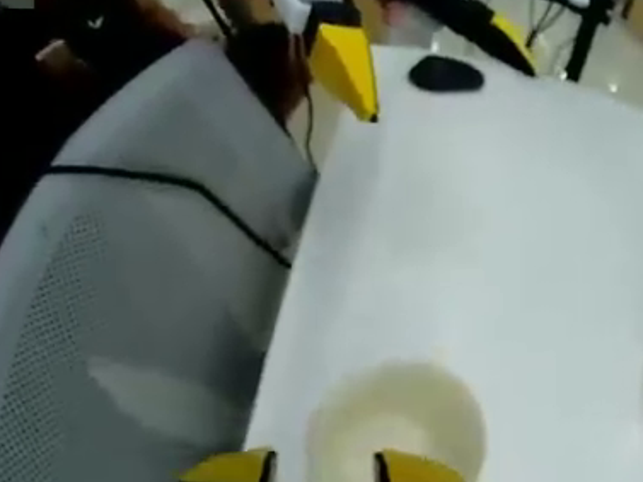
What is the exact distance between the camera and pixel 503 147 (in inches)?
13.93

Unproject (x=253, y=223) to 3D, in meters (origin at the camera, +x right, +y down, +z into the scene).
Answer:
(-0.056, -0.015, 0.295)

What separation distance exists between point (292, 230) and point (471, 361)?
0.189 meters

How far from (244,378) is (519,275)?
0.790 feet

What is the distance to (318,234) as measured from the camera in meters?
0.305

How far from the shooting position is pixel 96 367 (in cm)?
17.8

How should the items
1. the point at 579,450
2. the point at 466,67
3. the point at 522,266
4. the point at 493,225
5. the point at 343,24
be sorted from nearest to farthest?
the point at 343,24 → the point at 579,450 → the point at 522,266 → the point at 493,225 → the point at 466,67

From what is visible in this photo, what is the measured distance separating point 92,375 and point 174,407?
0.069 m

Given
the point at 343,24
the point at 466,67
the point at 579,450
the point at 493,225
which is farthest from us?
the point at 466,67

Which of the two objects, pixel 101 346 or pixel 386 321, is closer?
pixel 101 346

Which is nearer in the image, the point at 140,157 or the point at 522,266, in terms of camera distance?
the point at 140,157

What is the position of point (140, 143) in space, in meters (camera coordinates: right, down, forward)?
(-0.119, -0.068, 0.214)

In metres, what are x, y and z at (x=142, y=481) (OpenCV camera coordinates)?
(-0.122, 0.156, 0.181)

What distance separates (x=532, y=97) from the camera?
41.4cm

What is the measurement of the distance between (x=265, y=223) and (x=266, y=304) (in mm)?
68

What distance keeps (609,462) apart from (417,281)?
0.217m

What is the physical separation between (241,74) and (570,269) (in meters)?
0.327

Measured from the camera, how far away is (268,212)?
0.308 meters

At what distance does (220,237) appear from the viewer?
27.0 cm

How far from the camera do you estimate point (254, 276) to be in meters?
0.294

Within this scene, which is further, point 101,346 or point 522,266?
point 522,266

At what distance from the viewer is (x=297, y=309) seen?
0.266m

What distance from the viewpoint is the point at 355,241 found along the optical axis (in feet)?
0.974
